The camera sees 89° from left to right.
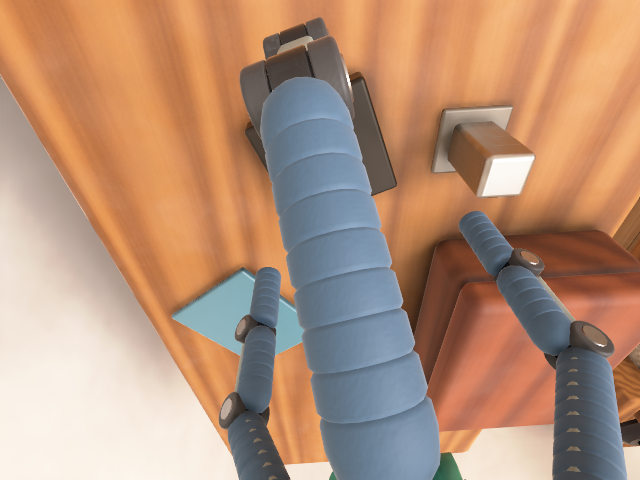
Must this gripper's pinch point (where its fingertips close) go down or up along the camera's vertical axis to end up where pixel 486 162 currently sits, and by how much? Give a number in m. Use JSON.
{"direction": "up", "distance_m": 0.025}

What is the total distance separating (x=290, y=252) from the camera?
48mm

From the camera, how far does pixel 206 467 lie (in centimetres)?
113.0

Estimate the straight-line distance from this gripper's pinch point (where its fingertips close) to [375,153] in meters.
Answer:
0.072

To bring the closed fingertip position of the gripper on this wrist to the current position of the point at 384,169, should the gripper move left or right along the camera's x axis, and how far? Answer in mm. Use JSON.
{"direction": "right", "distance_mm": 31}

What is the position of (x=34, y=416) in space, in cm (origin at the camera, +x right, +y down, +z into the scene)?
(-42.1, 26.0, 48.1)

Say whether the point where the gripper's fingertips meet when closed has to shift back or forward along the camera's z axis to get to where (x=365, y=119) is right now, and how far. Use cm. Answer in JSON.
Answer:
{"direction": "forward", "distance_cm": 4.0}

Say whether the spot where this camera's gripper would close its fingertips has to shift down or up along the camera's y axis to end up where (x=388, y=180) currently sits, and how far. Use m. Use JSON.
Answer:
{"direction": "up", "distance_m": 0.023}

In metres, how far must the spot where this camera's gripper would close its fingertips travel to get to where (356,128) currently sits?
0.069

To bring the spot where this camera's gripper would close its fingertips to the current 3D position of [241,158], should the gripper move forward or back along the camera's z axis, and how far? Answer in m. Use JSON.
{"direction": "forward", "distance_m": 0.072}

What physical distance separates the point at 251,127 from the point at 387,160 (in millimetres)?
97

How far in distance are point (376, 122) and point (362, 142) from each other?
1.6 cm

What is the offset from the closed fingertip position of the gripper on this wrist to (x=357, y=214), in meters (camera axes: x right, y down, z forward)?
(-0.011, 0.017, -0.128)

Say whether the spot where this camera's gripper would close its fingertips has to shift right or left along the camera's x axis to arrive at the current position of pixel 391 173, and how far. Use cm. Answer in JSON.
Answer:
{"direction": "right", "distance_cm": 3.6}

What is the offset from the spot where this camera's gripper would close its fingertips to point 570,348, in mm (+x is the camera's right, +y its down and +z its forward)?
(75, 61, -55)

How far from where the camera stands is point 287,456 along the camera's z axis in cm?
64.9

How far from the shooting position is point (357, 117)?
8.38 inches

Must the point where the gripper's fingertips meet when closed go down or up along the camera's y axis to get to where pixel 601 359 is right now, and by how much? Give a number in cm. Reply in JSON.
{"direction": "down", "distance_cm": 6.2}

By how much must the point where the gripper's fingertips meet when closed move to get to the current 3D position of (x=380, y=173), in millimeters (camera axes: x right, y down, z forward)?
(28, -28, 65)
